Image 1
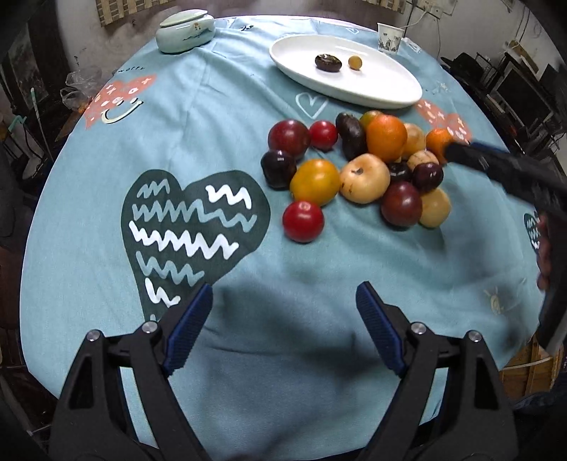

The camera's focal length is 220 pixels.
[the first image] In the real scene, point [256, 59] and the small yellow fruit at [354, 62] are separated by 16.8cm, point to point.
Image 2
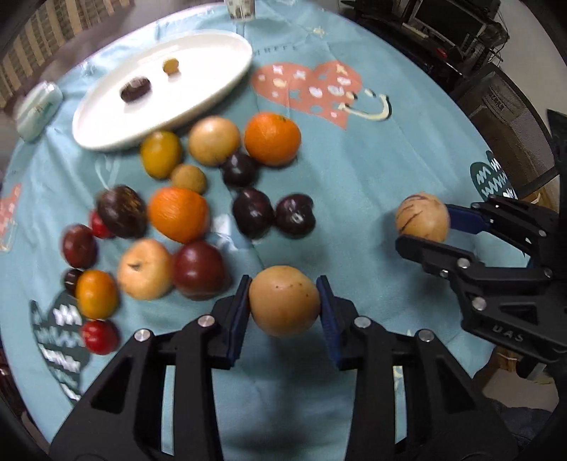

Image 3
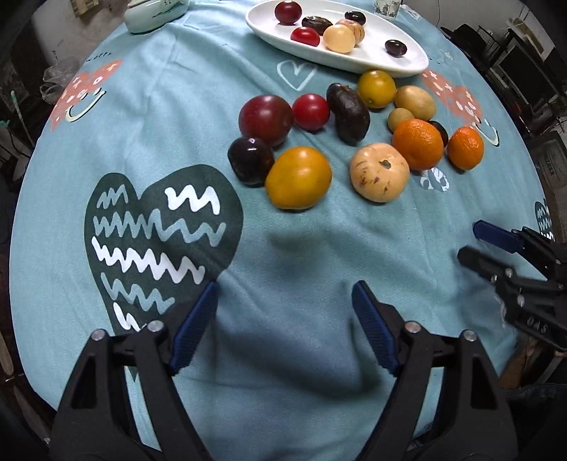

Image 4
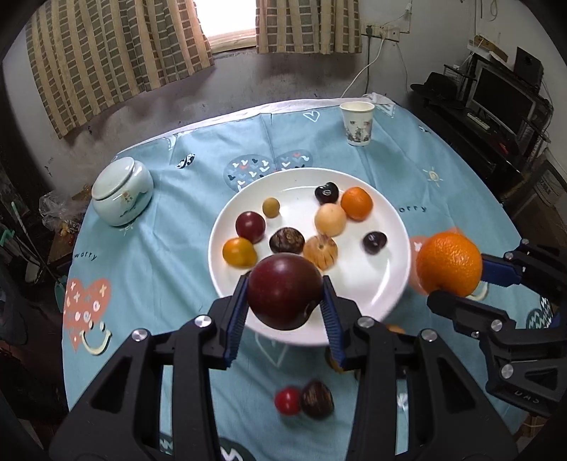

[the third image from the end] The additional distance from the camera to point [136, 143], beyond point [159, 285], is 3.6cm.
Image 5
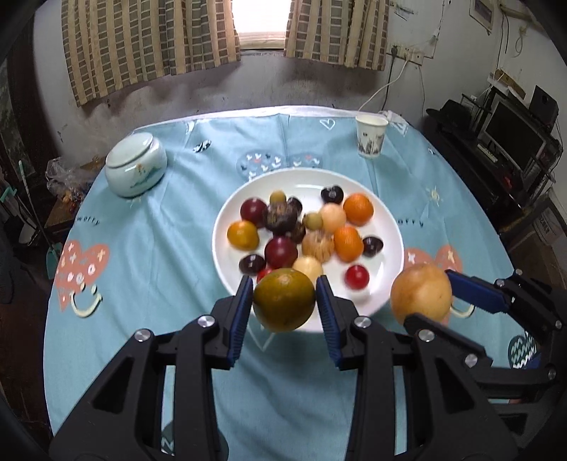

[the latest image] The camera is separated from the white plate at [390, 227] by 29.2cm.
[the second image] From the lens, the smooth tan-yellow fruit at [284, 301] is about 9.2cm away.
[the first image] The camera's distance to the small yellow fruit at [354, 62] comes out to 28.3cm.
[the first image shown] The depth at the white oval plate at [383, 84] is 28.3cm.
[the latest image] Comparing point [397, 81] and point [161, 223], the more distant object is point [397, 81].
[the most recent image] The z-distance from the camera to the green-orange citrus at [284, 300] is 11.3cm.
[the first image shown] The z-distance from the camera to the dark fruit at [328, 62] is 26.5cm.
